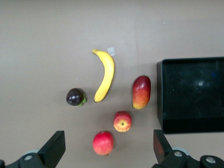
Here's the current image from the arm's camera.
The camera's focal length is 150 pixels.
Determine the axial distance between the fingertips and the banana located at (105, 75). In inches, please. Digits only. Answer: 14.4
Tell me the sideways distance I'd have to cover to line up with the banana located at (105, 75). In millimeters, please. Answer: 38 left
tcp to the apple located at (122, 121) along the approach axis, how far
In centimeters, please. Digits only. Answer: 33.9
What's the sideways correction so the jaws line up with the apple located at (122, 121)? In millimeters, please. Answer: 19 right
